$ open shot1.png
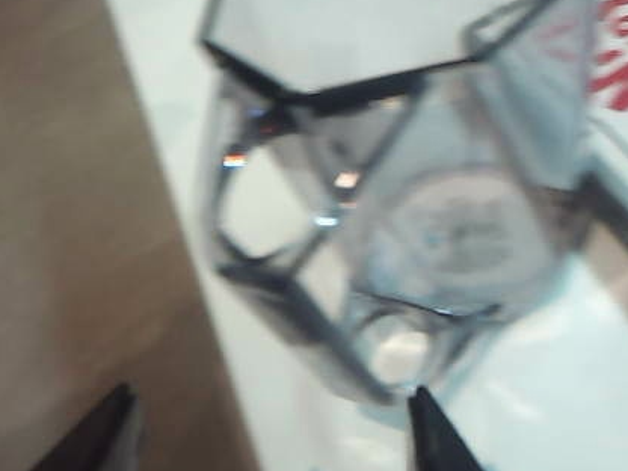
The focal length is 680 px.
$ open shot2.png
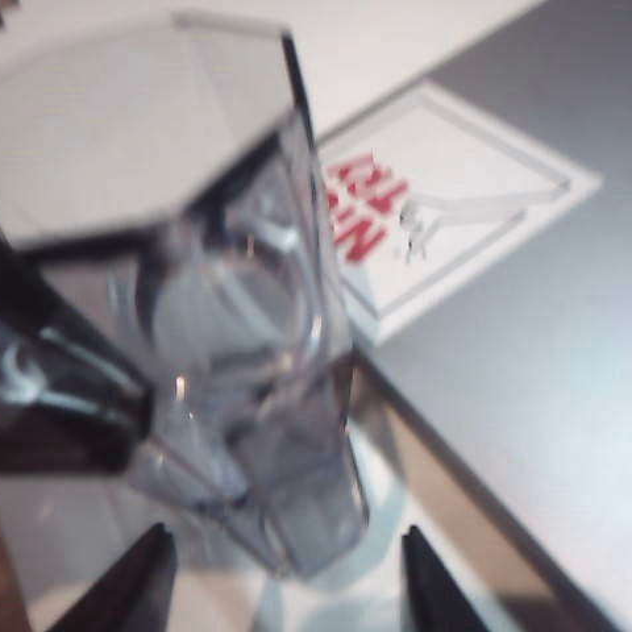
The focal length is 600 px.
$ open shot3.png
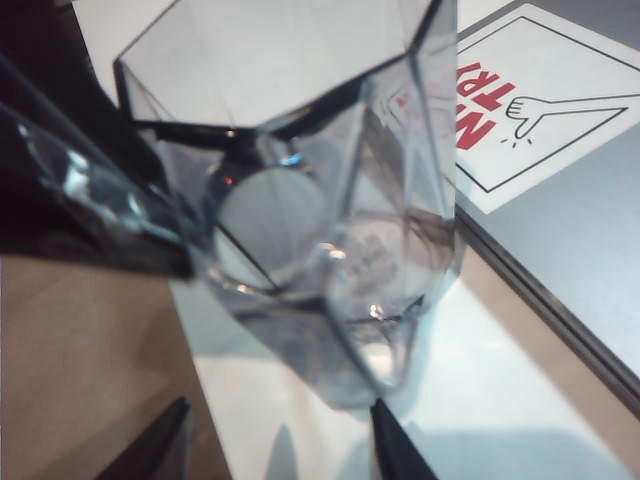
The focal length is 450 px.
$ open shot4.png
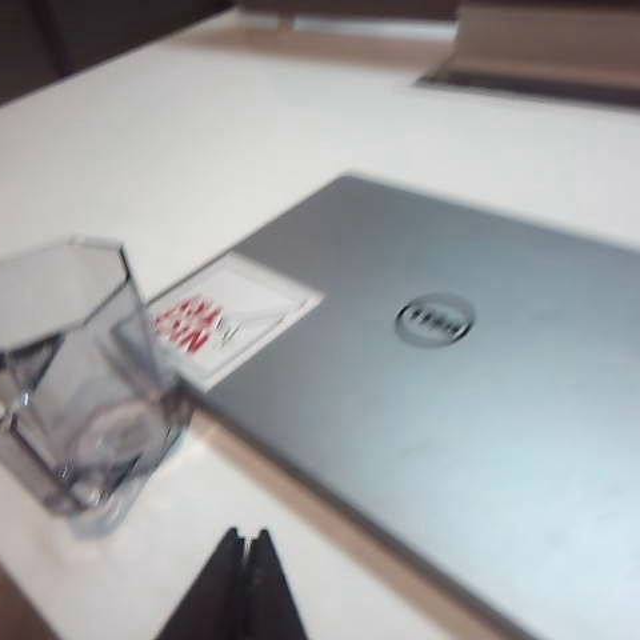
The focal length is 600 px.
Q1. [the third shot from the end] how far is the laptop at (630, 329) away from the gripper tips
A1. 0.108 meters.

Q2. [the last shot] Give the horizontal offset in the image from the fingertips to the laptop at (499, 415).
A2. 0.092 meters to the right.

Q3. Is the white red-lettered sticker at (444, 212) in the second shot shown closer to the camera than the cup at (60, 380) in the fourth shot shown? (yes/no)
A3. Yes.

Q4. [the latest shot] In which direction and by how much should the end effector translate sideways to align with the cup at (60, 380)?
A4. 0.092 meters to the left.

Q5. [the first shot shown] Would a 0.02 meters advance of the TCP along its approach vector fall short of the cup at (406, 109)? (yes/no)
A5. Yes.

